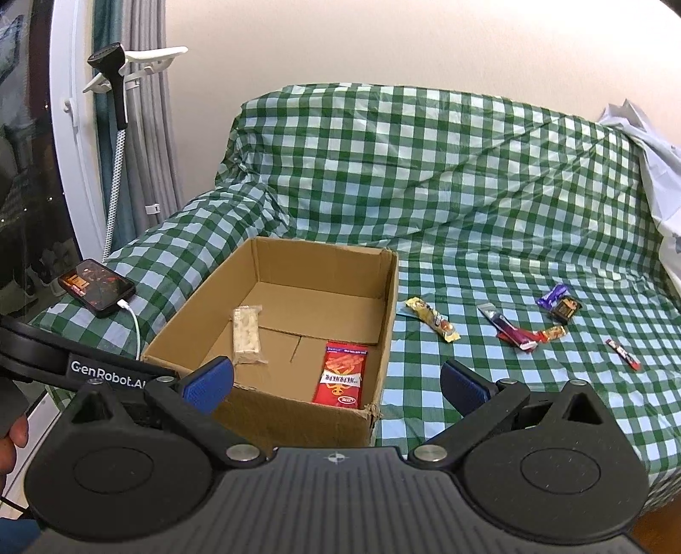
**Question:** Depth estimate for point column 302, row 404, please. Round it. Answer in a sentence.
**Answer:** It's 28 centimetres away.

**Question:** distance camera point column 470, row 344
Round it. Tell me briefly.
**Answer:** Around 52 centimetres.

**Question:** which one is more distant point column 282, row 248 or point column 108, row 138
Answer in a sentence.
**Answer:** Point column 108, row 138 is more distant.

**Question:** How far does point column 552, row 340 lie from the point of view of this shot? Round it. Answer in a sentence.
**Answer:** Its depth is about 51 centimetres.

**Question:** Checking: how far is point column 558, row 441 from my camera right now? Round it. Tell me briefly.
**Answer:** Approximately 5 centimetres.

